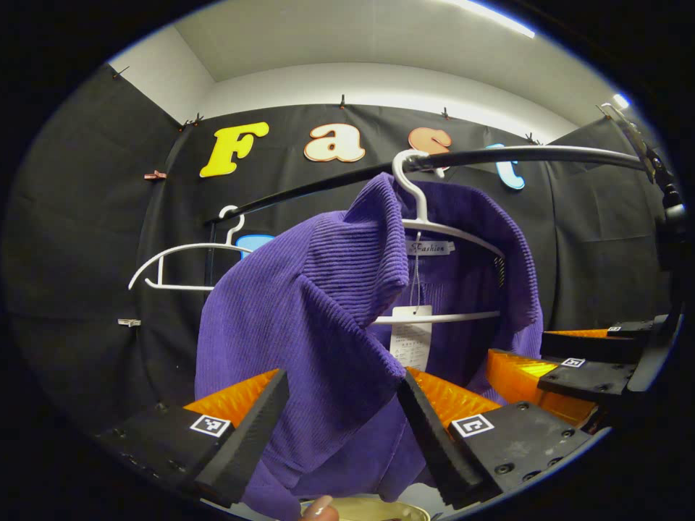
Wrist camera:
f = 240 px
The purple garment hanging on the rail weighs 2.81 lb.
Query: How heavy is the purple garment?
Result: 2.81 lb
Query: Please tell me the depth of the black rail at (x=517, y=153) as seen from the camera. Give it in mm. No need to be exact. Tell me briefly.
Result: The black rail at (x=517, y=153) has a depth from the camera of 147 mm.
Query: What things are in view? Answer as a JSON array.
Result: ["purple ribbed garment", "white hangers", "dark rail", "white tag", "colorful letters", "black curtains", "clips", "orange and black gripper fingers", "ceiling light"]
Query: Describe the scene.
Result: A purple ribbed garment hangs on a white hanger from a dark rail, with an empty white hanger further back. Black curtains with colorful letters on them cover the walls behind. Orange and black gripper fingers reach in from the lower part of the view.
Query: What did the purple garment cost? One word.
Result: Unknown
